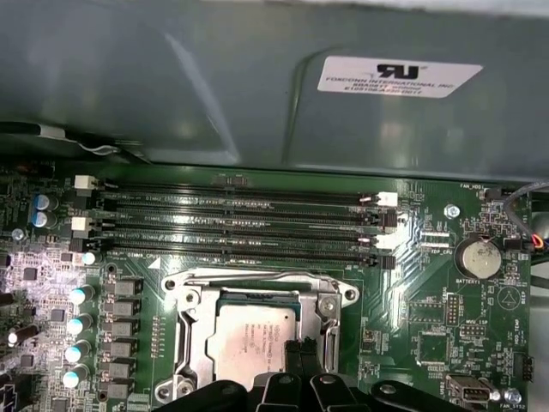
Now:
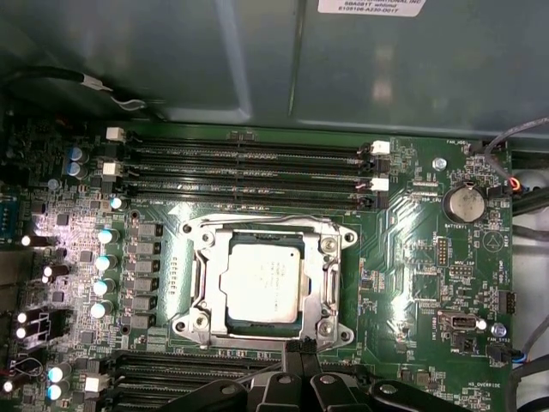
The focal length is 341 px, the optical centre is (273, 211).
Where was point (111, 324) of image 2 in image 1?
[87, 390]
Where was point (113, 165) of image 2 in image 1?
[83, 219]
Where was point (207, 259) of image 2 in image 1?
[192, 320]
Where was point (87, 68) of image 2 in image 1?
[45, 117]
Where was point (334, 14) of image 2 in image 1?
[338, 92]
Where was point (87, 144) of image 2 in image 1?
[55, 188]
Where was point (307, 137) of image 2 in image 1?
[304, 182]
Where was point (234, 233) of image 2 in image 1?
[222, 292]
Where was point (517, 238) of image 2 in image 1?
[536, 289]
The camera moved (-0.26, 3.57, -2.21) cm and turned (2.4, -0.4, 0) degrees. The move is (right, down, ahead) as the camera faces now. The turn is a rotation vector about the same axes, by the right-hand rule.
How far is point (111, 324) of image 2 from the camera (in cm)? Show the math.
In image 1: (87, 390)
Lens distortion: small
Corrected for the turn = (87, 390) rotated by (-2.4, 0.4, 0) degrees = (86, 408)
Disparity in y = 408 - 324 = 84 px
Pixels from centre = 408 - 211 = 197 px
Depth = (focal length * move down - pixels from centre * move ahead) / disparity = (341 * 3.57 - 197 * (-2.21)) / 84 = (1217.37 - (-435.37)) / 84 = 1652.74 / 84 = 19.7 cm
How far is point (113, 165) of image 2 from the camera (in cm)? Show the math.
In image 1: (83, 219)
Lens distortion: small
Corrected for the turn = (83, 219) rotated by (-2.4, 0.4, 0) degrees = (86, 233)
Disparity in y = 233 - 165 = 68 px
Pixels from centre = 233 - 211 = 22 px
Depth = (focal length * move down - pixels from centre * move ahead) / disparity = (341 * 3.57 - 22 * (-2.21)) / 68 = (1217.37 - (-48.62)) / 68 = 1265.99 / 68 = 18.6 cm
